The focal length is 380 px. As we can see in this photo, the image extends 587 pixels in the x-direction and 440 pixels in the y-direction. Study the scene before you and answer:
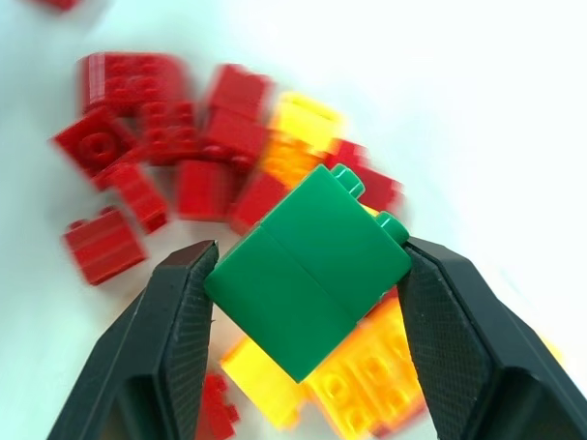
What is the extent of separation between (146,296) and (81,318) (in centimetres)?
11.5

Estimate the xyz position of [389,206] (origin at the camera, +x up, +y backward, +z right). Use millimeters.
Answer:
(6, -178, 44)

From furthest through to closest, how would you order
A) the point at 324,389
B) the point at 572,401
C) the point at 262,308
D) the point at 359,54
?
1. the point at 359,54
2. the point at 324,389
3. the point at 262,308
4. the point at 572,401

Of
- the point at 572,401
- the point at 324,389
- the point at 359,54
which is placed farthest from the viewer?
the point at 359,54

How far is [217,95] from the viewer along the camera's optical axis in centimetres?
16.8

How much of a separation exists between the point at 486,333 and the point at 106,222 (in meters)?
0.14

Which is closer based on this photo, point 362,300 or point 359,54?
point 362,300

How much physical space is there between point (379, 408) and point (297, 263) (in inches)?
3.35

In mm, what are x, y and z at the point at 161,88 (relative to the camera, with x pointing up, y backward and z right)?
(59, -169, -59)

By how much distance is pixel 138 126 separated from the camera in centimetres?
17.2

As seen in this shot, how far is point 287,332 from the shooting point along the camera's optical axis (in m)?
0.09

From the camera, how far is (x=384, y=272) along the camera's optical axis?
0.294 ft

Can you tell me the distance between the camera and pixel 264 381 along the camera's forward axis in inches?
5.76

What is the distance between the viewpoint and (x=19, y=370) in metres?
0.15

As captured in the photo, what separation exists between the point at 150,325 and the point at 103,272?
9.6 centimetres

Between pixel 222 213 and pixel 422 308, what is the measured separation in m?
0.10

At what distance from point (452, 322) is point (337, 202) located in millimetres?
35

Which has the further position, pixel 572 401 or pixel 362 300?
pixel 362 300

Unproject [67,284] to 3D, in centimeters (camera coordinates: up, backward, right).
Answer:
(-2.8, -16.4, -9.9)

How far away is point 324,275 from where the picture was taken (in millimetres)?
88

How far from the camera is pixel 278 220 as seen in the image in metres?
0.09

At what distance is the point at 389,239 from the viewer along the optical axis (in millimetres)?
90
